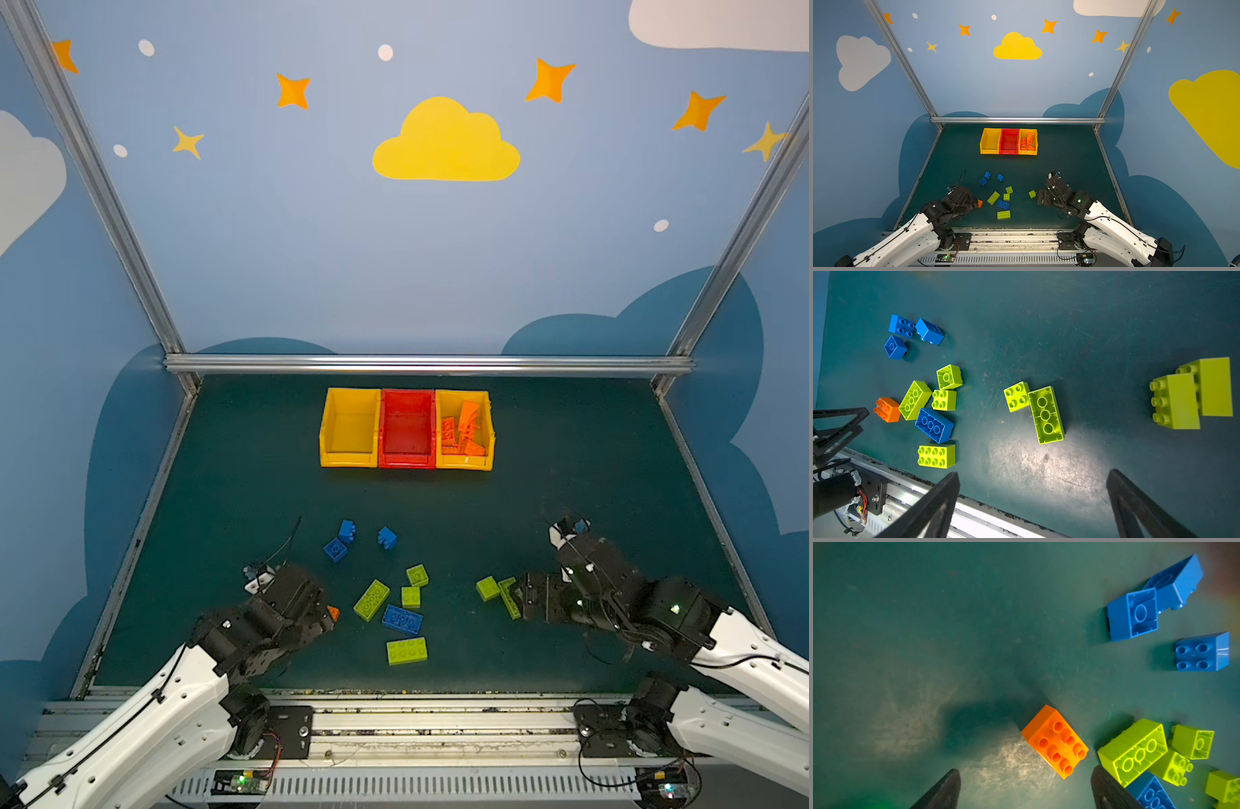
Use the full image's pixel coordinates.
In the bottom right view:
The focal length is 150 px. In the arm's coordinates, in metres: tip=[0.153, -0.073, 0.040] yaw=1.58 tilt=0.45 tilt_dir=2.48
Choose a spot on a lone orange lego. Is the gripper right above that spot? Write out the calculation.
Lone orange lego: pixel (1055, 742)
Spot straight below the gripper: (1010, 745)
Gap right in the image: about 0.033 m
Gap up in the image: about 0.005 m
Image right, in the arm's axes = (cos(yaw), sin(yaw)) = (cos(1.58), sin(1.58)) = (-0.009, 1.000)
Image up, in the arm's axes = (-sin(yaw), cos(yaw)) = (-1.000, -0.009)
Move = gap right * image right + gap up * image up = 0.033 * (-0.009, 1.000) + 0.005 * (-1.000, -0.009) = (-0.005, 0.033) m
Goal = tip + move = (0.153, -0.073) + (-0.005, 0.033) = (0.148, -0.040) m
Length of the move = sqrt((-0.005)^2 + 0.033^2) = 0.033 m
Lined up (within 0.02 m)? 0.033 >= 0.02, so no
